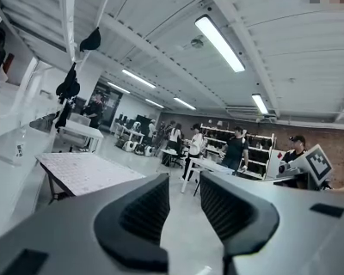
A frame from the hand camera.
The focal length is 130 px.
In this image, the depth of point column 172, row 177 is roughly 12 feet.
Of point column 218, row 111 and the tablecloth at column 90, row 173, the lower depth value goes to the tablecloth at column 90, row 173.
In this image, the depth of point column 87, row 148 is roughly 9 feet.
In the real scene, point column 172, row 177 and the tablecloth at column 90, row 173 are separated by 9 feet, point to point.
